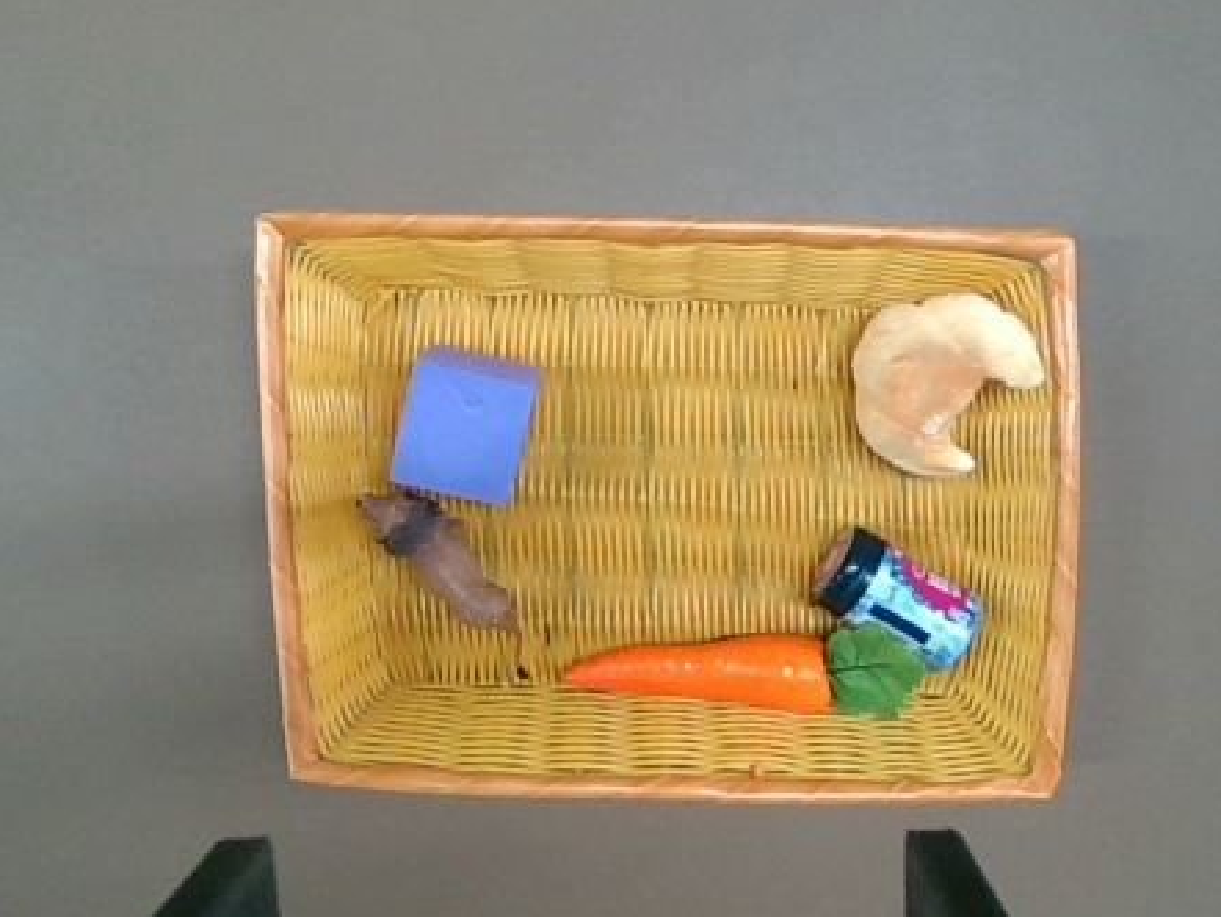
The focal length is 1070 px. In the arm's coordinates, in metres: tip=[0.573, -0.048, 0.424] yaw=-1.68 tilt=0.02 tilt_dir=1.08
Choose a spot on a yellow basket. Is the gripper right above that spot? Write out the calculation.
Yellow basket: at (694, 470)
Going straight down, the gripper lands at: (656, 487)
Offset right in the picture ≈ 0.021 m
Offset up in the picture ≈ 0.009 m
Picture right, in the arm's axes = (cos(yaw), sin(yaw)) = (cos(-1.68), sin(-1.68)) = (-0.109, -0.994)
Picture up, in the arm's axes = (-sin(yaw), cos(yaw)) = (0.994, -0.109)
Move = offset right × picture right + offset up × picture up = 0.021 × (-0.109, -0.994) + 0.009 × (0.994, -0.109) = (0.007, -0.022) m
New position = tip + move = (0.573, -0.048) + (0.007, -0.022) = (0.580, -0.070) m
Distance to move = √(0.007² + (-0.022)²) = 0.023 m
Lined up (within 0.02 m)? 0.023 ≥ 0.02, so no
